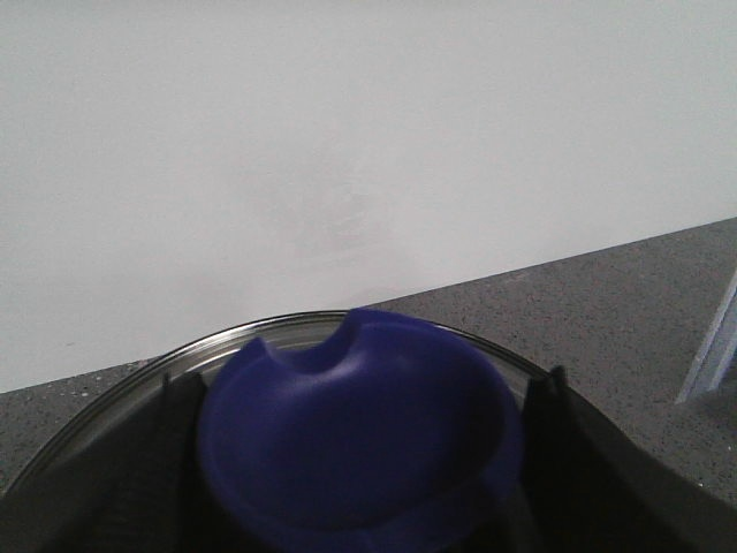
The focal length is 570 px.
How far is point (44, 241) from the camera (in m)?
0.32
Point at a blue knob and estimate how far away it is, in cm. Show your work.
Pixel: (374, 438)
Edges: (198, 430), (521, 430)
Apparent size = 521 - 198 = 323 px
Physical size ≈ 5.8 cm
Depth = focal length * physical size / apparent size = 570 * 5.8 / 323 = 10.2 cm
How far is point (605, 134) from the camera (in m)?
0.45
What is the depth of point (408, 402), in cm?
11.6
